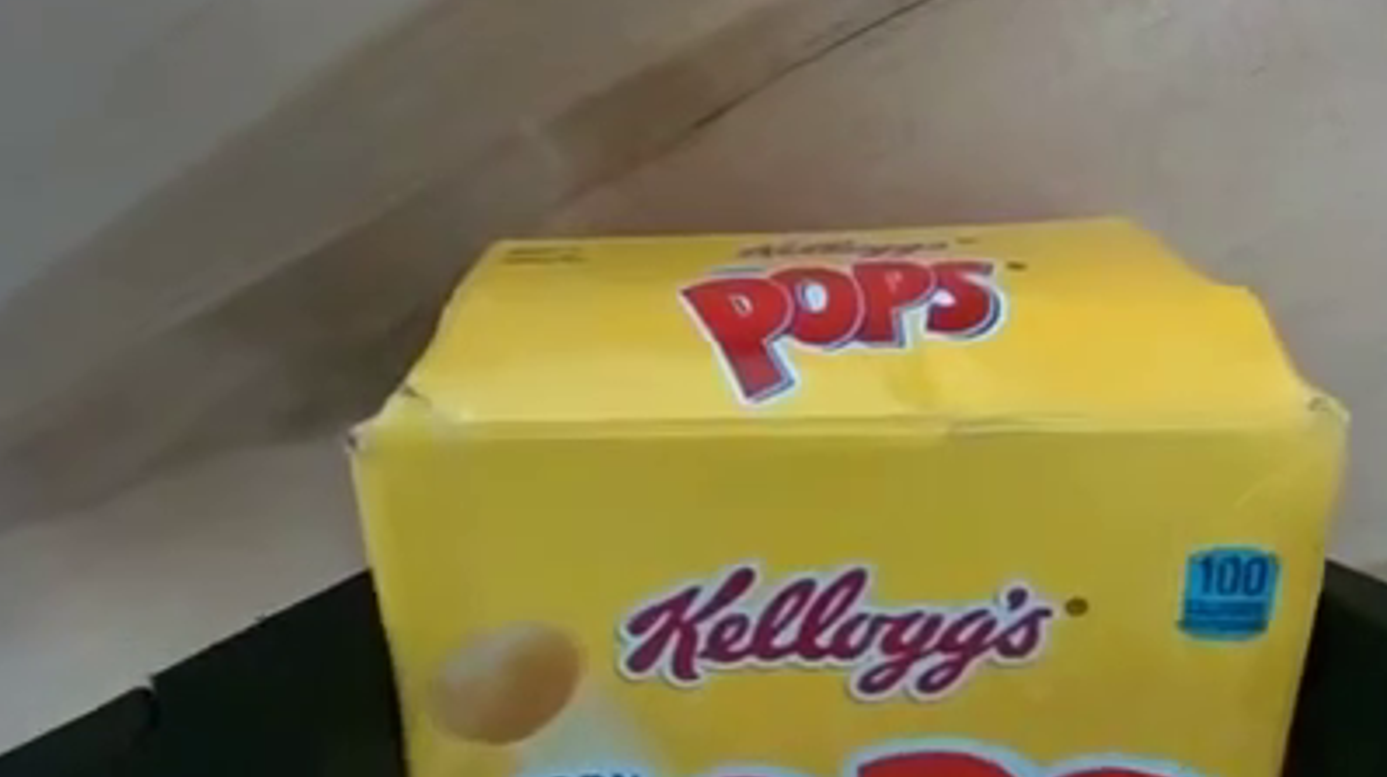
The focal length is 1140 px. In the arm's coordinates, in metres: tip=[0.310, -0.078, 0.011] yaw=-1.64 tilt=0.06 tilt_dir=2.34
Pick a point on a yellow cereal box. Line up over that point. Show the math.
Yellow cereal box: at (848, 510)
Where the gripper would land: (870, 594)
Gap right in the image ≈ -0.004 m
Gap up in the image ≈ 0.024 m
Image right, in the arm's axes = (cos(yaw), sin(yaw)) = (cos(-1.64), sin(-1.64)) = (-0.069, -0.998)
Image up, in the arm's axes = (-sin(yaw), cos(yaw)) = (0.998, -0.069)
Move = gap right * image right + gap up * image up = -0.004 * (-0.069, -0.998) + 0.024 * (0.998, -0.069) = (0.024, 0.002) m
Goal = tip + move = (0.310, -0.078) + (0.024, 0.002) = (0.334, -0.076) m
Distance to move = sqrt(0.024^2 + 0.002^2) = 0.024 m
Already lined up (within 0.02 m)? 0.024 >= 0.02, so no
